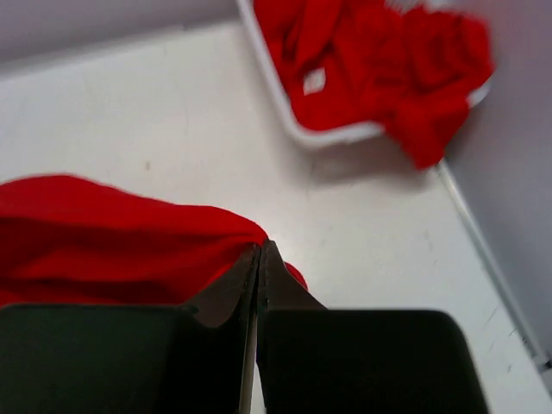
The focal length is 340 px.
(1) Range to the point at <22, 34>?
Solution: 50.7cm.
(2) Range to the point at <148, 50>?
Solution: 53.9cm.
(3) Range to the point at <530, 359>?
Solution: 41.6cm.
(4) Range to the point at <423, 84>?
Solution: 46.0cm.
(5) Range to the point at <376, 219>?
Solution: 46.1cm.
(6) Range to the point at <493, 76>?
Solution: 41.7cm.
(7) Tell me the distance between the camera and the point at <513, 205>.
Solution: 44.3cm.
